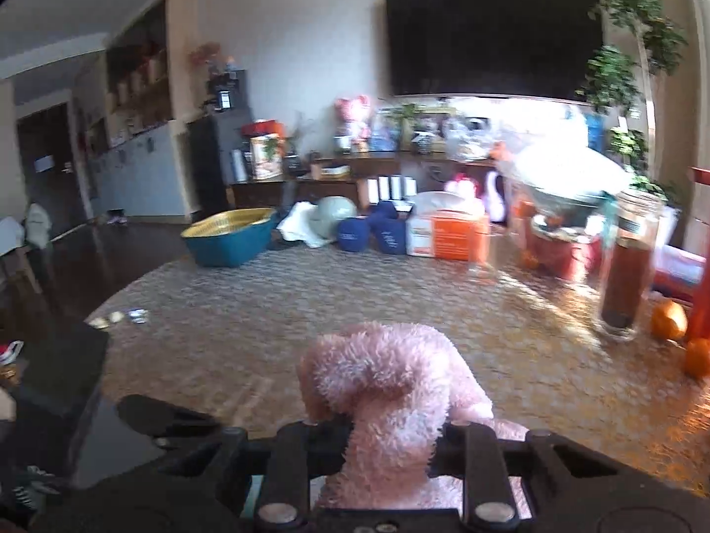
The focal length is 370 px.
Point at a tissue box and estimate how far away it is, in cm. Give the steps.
Pixel: (440, 234)
Edge pixels: (443, 258), (448, 211)
Size in pixels = √((448 - 443)² + (258 - 211)²) = 47 px
Physical size ≈ 7.9 cm
Distance from the camera = focal length × physical size / size in pixels = 370 × 7.9 / 47 = 62.2 cm
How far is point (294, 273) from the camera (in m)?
0.60
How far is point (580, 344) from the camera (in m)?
0.39
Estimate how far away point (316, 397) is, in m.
0.12
